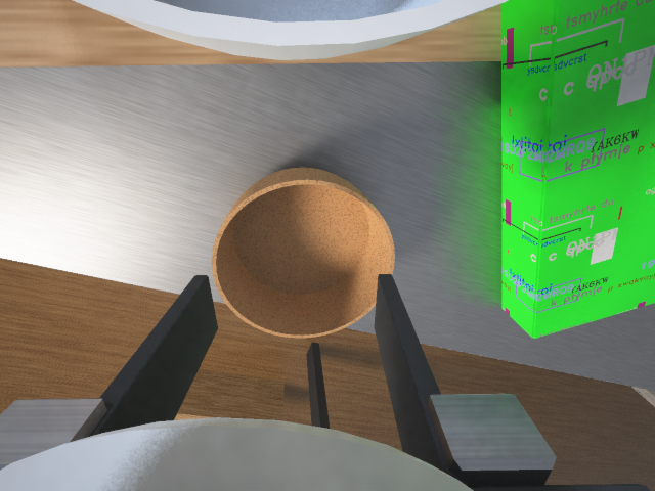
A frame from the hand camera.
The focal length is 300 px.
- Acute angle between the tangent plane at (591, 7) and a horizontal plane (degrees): 0 degrees
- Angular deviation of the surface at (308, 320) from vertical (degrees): 2 degrees
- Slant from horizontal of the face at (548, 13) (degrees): 89 degrees
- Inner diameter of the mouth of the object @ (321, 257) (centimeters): 8.2cm
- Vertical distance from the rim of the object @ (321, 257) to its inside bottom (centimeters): 3.4cm
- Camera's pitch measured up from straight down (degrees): 28 degrees
